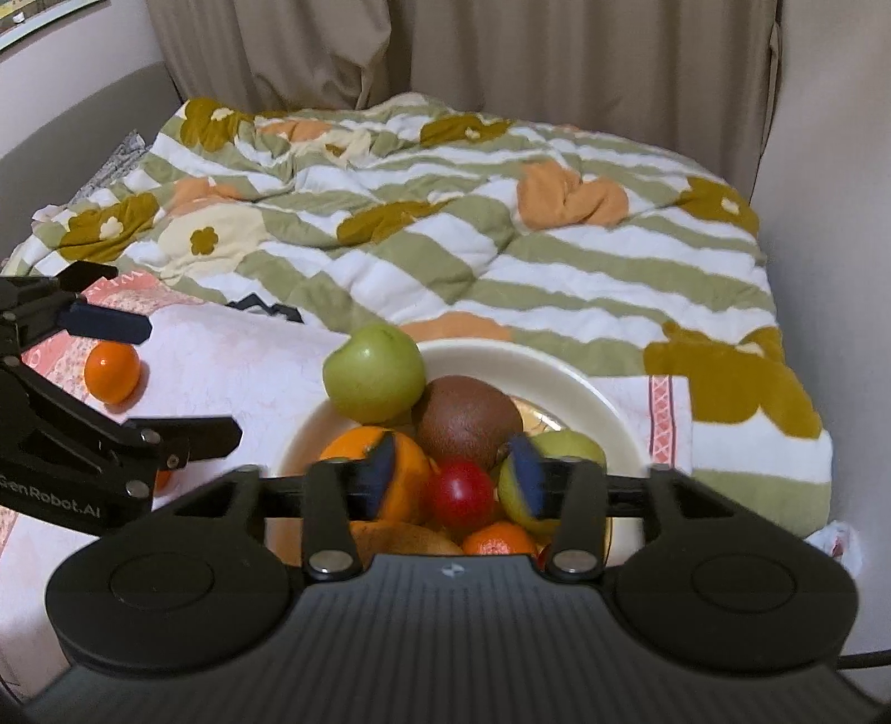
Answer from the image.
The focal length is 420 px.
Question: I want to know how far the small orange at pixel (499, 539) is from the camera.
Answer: 0.167 m

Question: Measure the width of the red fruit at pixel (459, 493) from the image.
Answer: 0.030 m

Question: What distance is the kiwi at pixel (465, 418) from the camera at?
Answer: 0.205 m

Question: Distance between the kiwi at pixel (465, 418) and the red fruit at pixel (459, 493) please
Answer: 0.040 m

